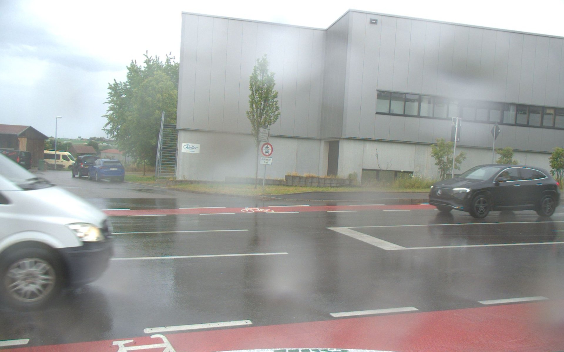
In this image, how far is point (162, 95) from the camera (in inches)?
2373

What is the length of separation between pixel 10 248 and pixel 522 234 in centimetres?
1057

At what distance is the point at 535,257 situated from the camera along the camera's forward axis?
8736 mm

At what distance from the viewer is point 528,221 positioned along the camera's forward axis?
1385 cm

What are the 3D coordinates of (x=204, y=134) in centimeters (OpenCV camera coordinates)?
(-561, -255, 3249)

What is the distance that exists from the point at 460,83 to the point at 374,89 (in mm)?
5853

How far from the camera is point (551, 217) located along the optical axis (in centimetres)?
1538

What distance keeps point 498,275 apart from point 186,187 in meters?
19.8

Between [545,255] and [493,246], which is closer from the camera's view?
[545,255]

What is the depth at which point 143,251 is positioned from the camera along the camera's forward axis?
8.09 metres

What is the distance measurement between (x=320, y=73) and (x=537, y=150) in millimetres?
15482

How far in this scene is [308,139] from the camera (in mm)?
33973

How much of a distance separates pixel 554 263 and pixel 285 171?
85.4ft

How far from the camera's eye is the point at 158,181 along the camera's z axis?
3254 cm

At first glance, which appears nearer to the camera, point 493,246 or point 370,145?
point 493,246

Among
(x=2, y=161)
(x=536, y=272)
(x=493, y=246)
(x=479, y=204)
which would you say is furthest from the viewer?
(x=479, y=204)

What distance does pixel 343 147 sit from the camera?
29.4 metres

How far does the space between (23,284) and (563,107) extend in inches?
1375

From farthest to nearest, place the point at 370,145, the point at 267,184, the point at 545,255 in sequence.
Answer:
the point at 370,145
the point at 267,184
the point at 545,255

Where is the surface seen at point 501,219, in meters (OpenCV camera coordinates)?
(6.56, 1.34, 14.46)

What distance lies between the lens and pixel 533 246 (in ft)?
32.0

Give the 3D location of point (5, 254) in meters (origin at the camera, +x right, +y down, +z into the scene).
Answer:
(-2.88, 0.80, 4.87)

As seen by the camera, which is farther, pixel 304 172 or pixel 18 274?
pixel 304 172
